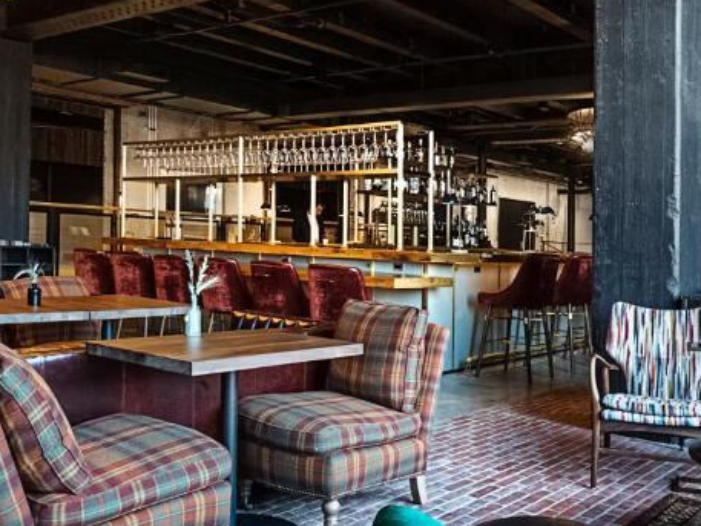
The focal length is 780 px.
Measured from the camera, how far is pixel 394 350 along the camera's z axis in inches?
155

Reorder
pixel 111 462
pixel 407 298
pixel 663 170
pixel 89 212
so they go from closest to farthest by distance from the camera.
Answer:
pixel 111 462
pixel 663 170
pixel 407 298
pixel 89 212

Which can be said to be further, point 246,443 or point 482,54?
point 482,54

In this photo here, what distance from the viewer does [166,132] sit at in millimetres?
15899

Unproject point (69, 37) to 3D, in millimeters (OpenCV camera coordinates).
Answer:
(-3784, -3089, 11570)

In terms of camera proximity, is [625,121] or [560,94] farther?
[560,94]

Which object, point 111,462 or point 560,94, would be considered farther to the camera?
point 560,94

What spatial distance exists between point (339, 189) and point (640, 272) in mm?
10948

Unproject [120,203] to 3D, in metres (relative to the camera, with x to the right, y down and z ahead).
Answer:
(-4.19, -1.09, 15.37)

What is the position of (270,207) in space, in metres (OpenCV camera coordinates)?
(-1.03, -0.74, 10.96)

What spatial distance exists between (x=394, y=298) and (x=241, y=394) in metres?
3.85

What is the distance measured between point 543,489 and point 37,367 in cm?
257

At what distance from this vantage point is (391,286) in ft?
24.4

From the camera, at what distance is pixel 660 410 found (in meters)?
4.09

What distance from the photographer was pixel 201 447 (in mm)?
3098

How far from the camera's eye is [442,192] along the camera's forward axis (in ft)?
32.4

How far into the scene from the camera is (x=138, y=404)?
154 inches

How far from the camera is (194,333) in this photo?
12.5 feet

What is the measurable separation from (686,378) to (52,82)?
1191cm

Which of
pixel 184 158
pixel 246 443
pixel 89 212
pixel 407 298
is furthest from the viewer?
pixel 89 212

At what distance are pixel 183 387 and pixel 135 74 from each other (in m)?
9.13

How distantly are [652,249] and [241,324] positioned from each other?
4.76m

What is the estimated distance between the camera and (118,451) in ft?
9.88
